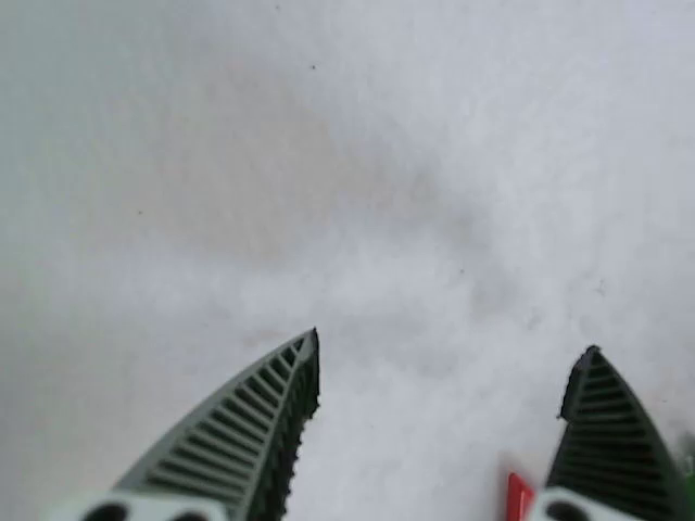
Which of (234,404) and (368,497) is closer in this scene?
(234,404)

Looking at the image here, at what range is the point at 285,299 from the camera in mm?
141

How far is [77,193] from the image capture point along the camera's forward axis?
13.4 cm

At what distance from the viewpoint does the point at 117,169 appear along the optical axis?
0.439ft

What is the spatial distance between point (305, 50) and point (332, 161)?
0.099 feet

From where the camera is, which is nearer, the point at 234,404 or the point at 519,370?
the point at 234,404

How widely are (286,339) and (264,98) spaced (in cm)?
6.8

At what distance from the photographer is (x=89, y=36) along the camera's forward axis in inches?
5.10

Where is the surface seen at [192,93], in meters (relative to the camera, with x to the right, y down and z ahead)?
(-0.042, -0.046, 0.133)

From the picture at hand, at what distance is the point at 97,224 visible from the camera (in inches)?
5.33

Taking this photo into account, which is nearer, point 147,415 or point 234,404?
point 234,404

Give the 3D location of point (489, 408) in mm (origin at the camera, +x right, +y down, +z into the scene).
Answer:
(43, 44, 149)

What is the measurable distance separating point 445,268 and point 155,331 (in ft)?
0.28

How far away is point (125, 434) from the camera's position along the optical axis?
0.14 meters

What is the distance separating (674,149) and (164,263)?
150 millimetres

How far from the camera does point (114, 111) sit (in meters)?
0.13

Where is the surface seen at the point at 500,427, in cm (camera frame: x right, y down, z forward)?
(4.6, 5.0, 15.0)

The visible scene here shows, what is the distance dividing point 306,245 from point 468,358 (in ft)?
0.19

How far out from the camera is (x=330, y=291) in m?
0.14

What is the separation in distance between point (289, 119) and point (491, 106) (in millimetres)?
56

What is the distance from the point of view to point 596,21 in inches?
5.38
